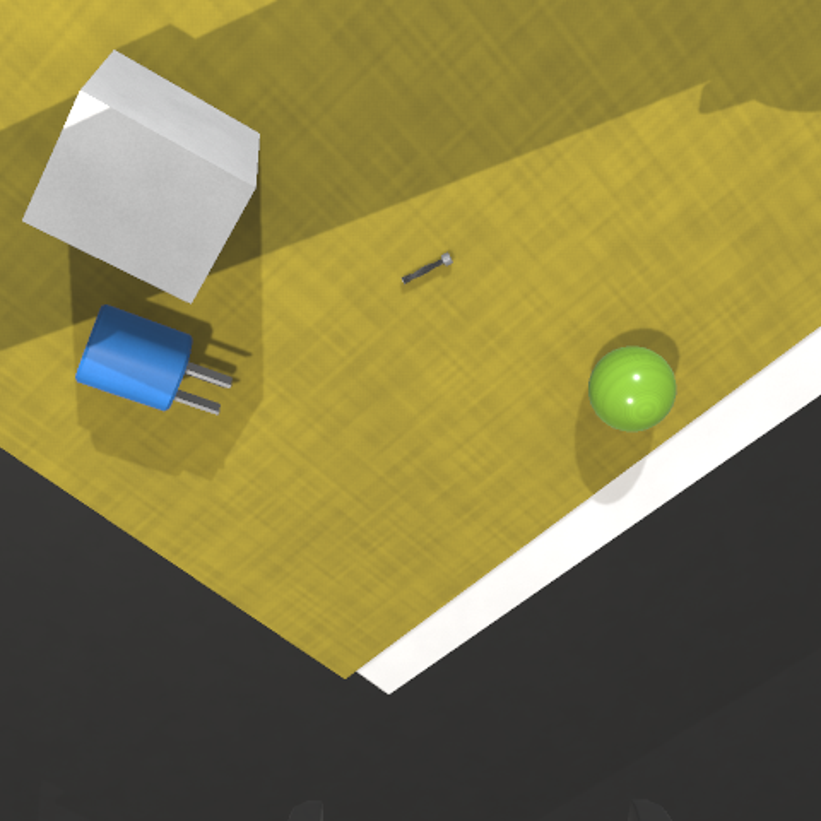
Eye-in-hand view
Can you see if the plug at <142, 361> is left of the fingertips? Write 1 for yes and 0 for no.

1

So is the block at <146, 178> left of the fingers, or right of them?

Left

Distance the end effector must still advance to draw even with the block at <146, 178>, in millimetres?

186 millimetres

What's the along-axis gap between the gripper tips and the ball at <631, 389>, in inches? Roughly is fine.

9 inches

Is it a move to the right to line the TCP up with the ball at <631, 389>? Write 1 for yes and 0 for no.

1

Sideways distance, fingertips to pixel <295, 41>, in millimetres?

43 millimetres left

